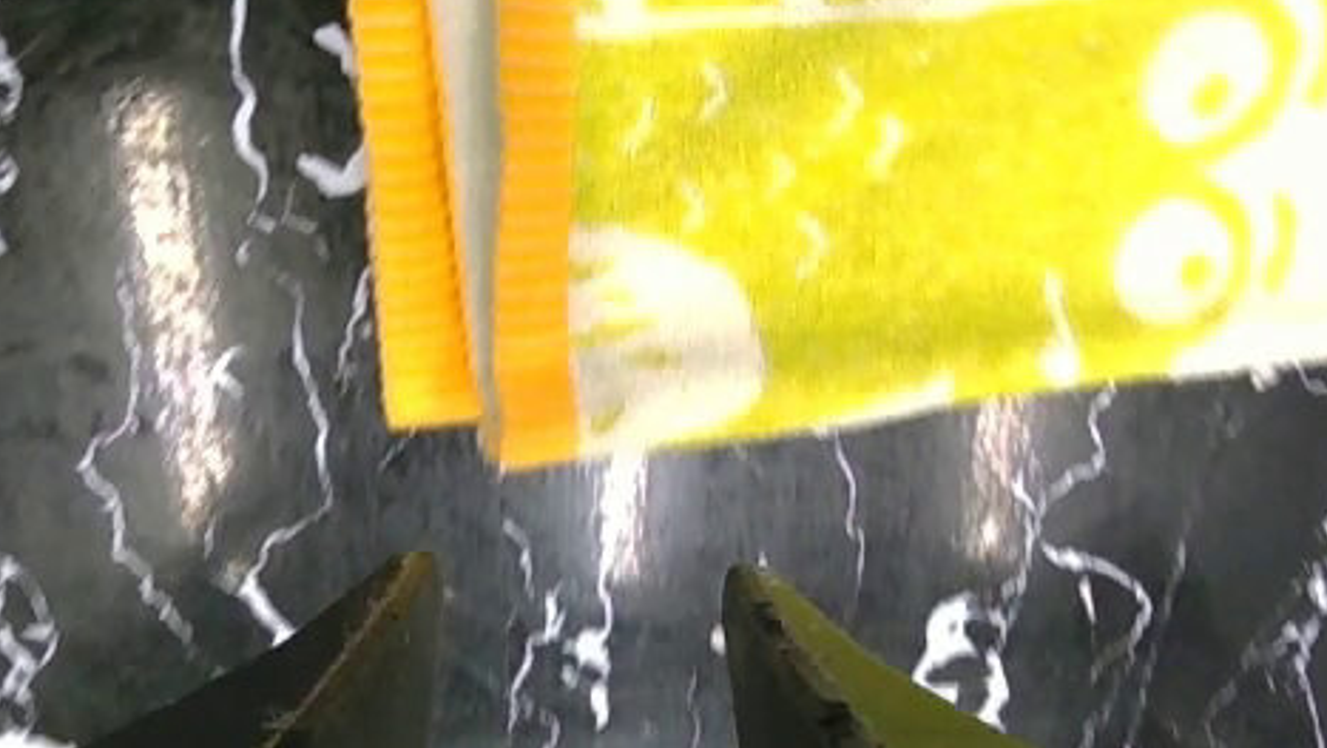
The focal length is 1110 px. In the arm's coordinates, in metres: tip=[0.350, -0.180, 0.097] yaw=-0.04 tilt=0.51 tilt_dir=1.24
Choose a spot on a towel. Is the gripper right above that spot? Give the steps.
Towel: pixel (936, 81)
Going straight down, the gripper lands at: (537, 448)
Error right in the image ≈ 0.074 m
Error up in the image ≈ 0.062 m
Image right, in the arm's axes = (cos(yaw), sin(yaw)) = (cos(-0.04), sin(-0.04)) = (0.999, -0.040)
Image up, in the arm's axes = (-sin(yaw), cos(yaw)) = (0.040, 0.999)
Move = error right × image right + error up × image up = 0.074 × (0.999, -0.040) + 0.062 × (0.040, 0.999) = (0.076, 0.059) m
New position = tip + move = (0.350, -0.180) + (0.076, 0.059) = (0.426, -0.121) m
Distance to move = √(0.076² + 0.059²) = 0.096 m
Lined up (within 0.02 m)? 0.096 ≥ 0.02, so no
